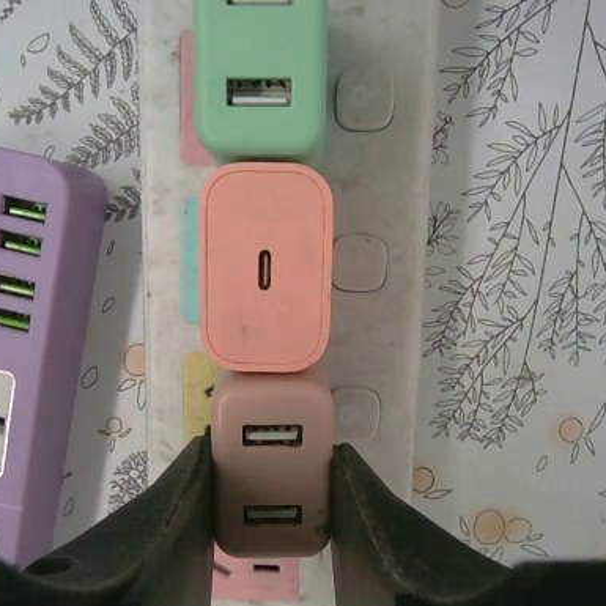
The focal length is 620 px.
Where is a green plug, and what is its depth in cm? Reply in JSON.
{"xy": [257, 63], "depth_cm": 11.7}
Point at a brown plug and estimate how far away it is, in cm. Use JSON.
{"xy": [273, 433], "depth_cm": 13.1}
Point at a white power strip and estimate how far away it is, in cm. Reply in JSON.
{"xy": [394, 315], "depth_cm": 17.1}
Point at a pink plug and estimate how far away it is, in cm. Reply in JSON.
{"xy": [268, 268], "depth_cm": 12.7}
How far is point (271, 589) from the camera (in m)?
0.189
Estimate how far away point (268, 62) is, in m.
0.117
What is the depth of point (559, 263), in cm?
19.6
